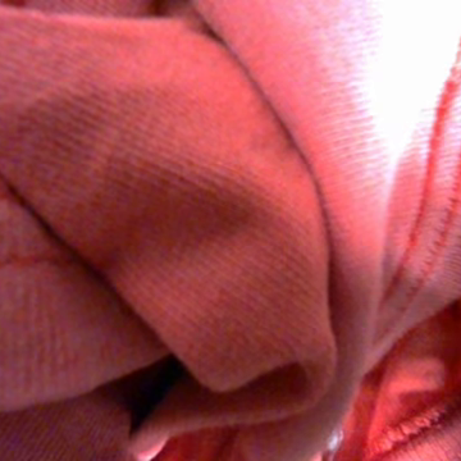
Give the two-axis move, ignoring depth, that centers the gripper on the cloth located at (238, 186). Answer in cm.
Left by 0.5 centimetres, then up by 5.3 centimetres.
